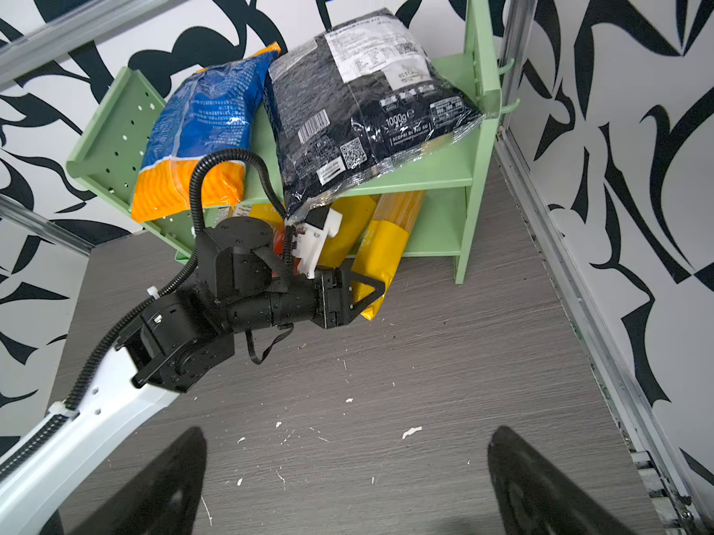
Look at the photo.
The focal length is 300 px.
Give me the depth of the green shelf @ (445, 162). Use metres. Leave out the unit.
0.317
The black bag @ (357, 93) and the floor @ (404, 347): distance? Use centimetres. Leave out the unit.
38.3
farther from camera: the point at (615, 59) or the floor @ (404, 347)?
floor @ (404, 347)
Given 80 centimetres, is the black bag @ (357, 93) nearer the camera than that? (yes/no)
yes
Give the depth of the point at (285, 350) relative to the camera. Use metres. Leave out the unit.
0.583
